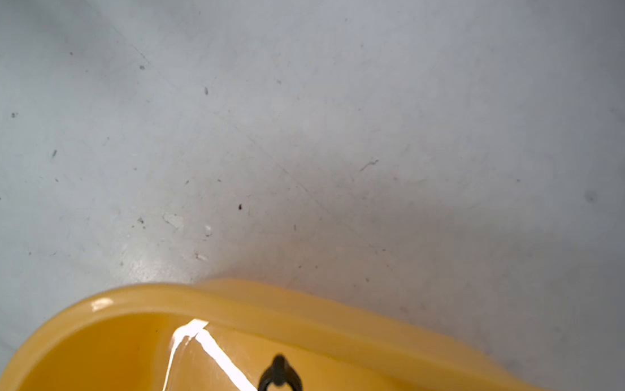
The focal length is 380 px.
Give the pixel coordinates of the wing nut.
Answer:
[281, 390]

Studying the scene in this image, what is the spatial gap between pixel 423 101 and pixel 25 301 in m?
0.17

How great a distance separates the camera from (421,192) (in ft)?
0.44

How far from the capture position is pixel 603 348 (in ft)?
0.42

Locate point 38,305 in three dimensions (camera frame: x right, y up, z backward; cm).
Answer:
(-11.5, -4.3, -14.7)

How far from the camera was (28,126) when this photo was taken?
0.15 m

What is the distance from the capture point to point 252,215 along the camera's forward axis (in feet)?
0.46

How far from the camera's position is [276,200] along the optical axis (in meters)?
0.14

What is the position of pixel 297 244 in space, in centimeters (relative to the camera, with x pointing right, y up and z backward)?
(-0.6, -1.7, -13.8)

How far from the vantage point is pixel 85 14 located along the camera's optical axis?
0.470ft

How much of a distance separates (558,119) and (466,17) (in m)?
0.04

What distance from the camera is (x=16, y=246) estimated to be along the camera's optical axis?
148mm

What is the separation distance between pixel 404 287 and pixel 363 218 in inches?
1.04

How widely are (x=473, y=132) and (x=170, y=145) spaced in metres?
0.11

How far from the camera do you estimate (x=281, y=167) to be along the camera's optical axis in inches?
5.43
